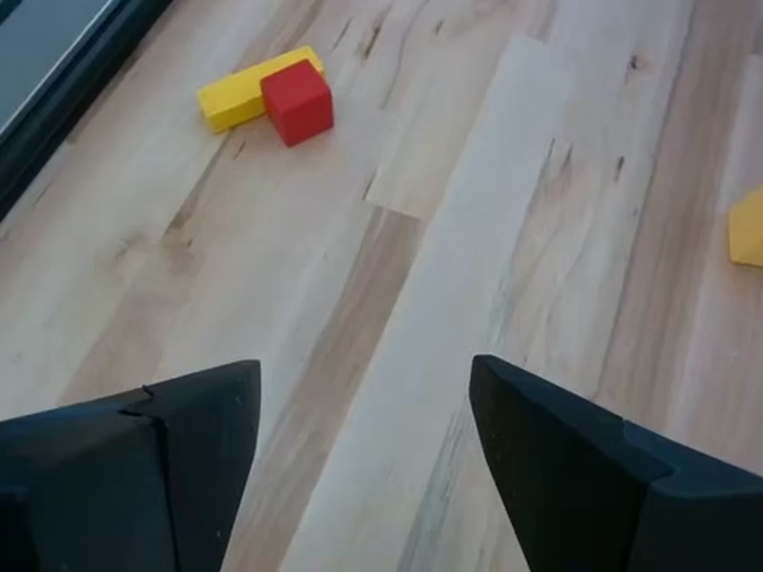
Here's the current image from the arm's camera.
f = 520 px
Input: Can I get the width of the red cube @ (296, 88) (meters)? Number only.
Output: 0.036
